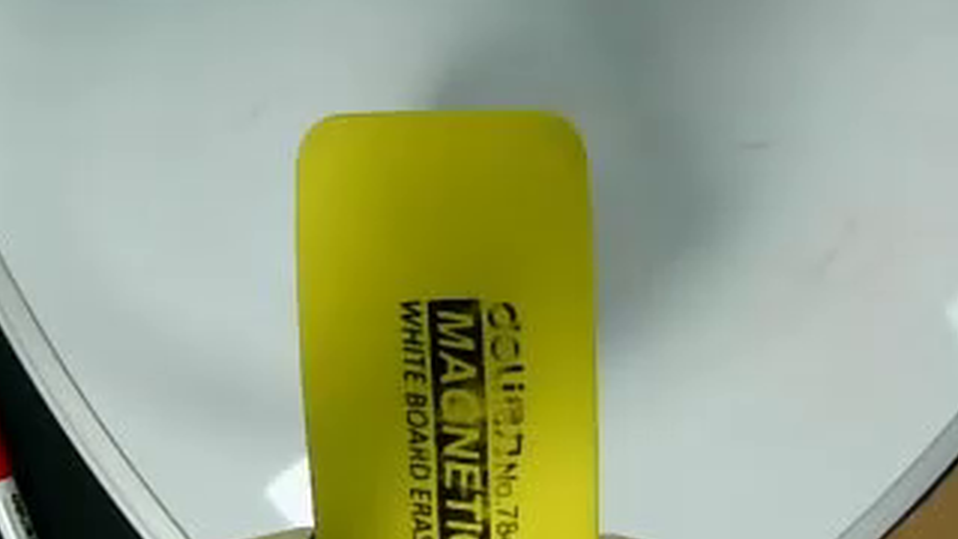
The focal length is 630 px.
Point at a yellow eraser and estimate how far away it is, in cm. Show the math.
Pixel: (447, 262)
Edges: (308, 420), (595, 412)
Size in the image = √((595 − 308)² + (420 − 412)²) = 287 px
Real size ≈ 4.3 cm
Depth = focal length × real size / size in the image = 630 × 4.3 / 287 = 9.4 cm
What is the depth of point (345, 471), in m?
0.089
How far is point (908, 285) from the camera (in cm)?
19.8
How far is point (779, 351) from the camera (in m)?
0.200
